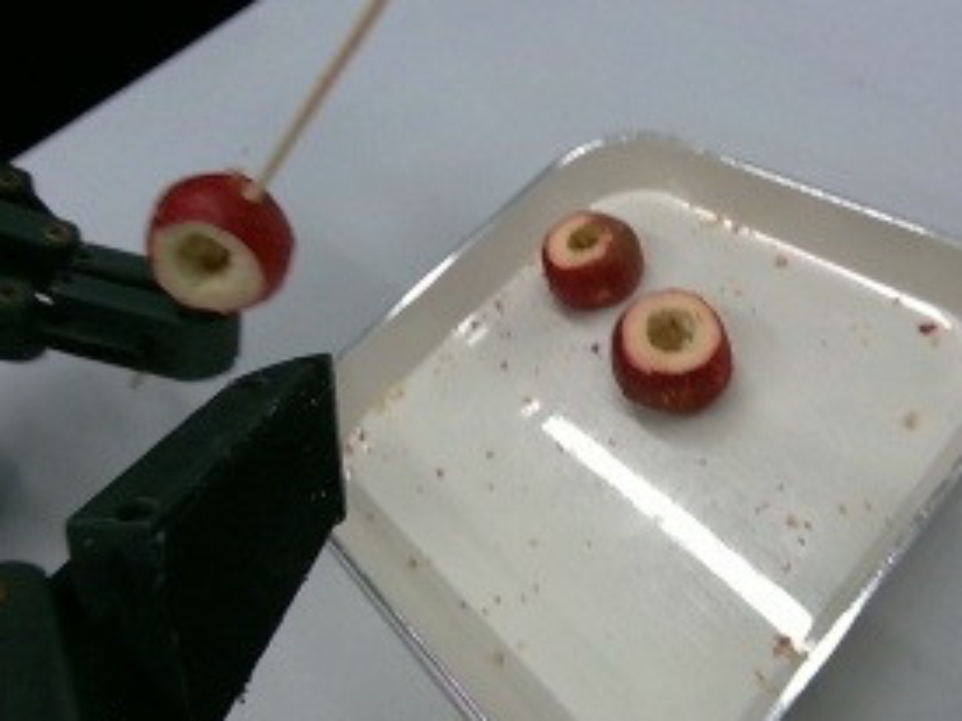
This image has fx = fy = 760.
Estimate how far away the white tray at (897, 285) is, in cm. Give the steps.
True size: about 15.2 cm
Edge pixels: (444, 694), (816, 195)
Size in pixels = sqrt((816 - 444)^2 + (694 - 195)^2) = 622 px
Depth = focal length * true size / size in pixels = 760 * 15.2 / 622 = 18.6 cm
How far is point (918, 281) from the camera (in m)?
0.190
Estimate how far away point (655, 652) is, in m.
0.159
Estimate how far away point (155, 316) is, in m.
0.179
